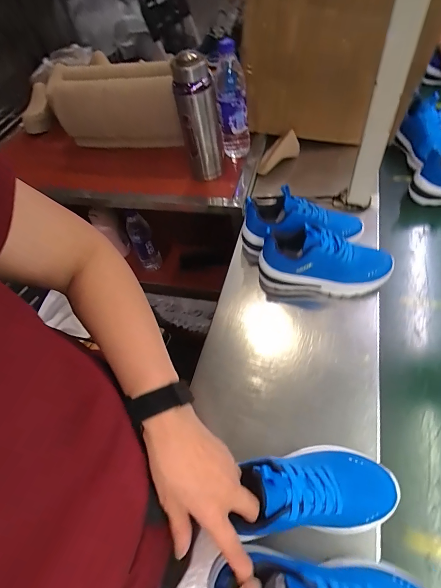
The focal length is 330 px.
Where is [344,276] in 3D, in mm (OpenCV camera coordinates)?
(203, -29, 536)

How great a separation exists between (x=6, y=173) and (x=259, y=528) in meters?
0.383

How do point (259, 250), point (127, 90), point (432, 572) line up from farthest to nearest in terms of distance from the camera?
1. point (127, 90)
2. point (259, 250)
3. point (432, 572)

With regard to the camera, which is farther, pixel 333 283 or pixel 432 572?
pixel 333 283

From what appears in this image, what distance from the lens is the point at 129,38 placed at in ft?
5.614

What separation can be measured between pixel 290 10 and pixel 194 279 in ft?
2.347

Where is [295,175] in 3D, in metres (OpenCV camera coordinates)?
(0.193, -0.304, 0.842)

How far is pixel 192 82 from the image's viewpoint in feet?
1.985

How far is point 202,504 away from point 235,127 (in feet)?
2.365

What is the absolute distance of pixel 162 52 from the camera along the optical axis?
1531mm

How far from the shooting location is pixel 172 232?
1045mm

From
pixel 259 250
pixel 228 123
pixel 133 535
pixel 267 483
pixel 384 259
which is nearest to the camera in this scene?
pixel 133 535

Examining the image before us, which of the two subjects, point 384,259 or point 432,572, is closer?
point 432,572

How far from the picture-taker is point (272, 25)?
2.235 ft

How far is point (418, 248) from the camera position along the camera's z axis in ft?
2.100

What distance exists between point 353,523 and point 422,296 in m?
0.396

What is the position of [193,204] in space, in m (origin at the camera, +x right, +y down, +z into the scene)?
(-0.060, -0.195, 0.713)

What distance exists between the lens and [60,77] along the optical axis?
83.5 cm

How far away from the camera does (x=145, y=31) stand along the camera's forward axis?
5.265 ft

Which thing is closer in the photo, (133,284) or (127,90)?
(133,284)

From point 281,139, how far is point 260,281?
418 mm

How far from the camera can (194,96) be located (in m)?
0.619

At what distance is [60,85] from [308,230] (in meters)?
0.755
